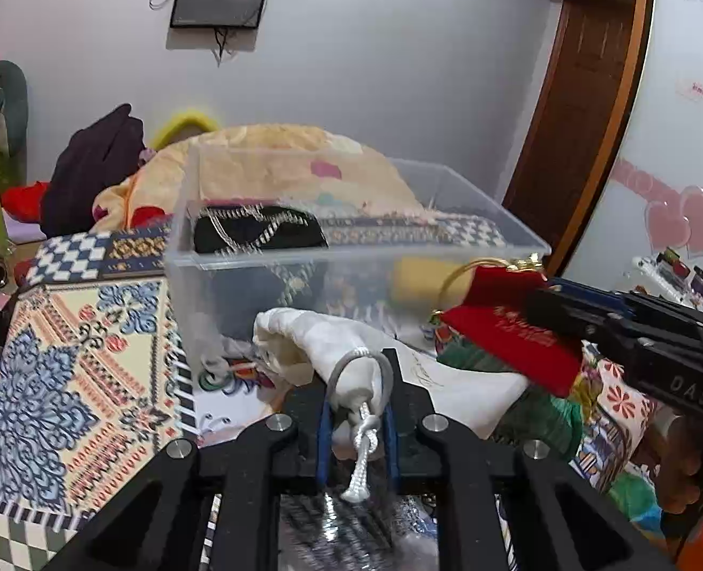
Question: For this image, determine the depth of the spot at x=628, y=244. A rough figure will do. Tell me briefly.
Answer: Looks like 951 mm.

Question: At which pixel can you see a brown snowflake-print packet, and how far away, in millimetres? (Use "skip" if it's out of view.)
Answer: skip

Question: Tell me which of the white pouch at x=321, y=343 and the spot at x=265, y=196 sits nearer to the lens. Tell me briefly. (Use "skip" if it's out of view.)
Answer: The white pouch at x=321, y=343.

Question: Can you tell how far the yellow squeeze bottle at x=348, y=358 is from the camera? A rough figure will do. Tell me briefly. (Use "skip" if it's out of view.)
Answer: skip

